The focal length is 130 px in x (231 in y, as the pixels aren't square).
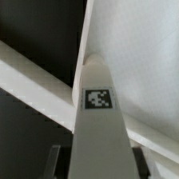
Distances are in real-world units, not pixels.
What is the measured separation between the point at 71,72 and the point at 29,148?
0.337 feet

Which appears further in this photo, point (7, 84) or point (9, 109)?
point (9, 109)

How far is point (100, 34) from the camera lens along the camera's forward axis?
0.168 m

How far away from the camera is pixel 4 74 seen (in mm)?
150

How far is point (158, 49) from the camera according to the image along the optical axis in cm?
17.2

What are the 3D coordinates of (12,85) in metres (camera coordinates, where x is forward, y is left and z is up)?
(0.153, 0.095, 0.001)

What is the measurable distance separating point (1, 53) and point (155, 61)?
0.201 metres

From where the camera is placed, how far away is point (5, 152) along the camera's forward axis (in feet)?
0.689

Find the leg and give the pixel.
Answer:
(97,120)

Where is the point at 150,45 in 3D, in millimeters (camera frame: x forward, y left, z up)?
(171, -81, 33)

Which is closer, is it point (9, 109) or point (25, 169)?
point (9, 109)

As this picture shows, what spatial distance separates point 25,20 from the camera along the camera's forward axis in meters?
0.167

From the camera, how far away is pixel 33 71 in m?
0.165

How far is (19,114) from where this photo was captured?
0.195 metres

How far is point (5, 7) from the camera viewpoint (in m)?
0.164

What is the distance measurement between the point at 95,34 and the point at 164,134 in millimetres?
140

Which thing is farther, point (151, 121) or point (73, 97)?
point (151, 121)

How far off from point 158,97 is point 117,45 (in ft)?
0.249
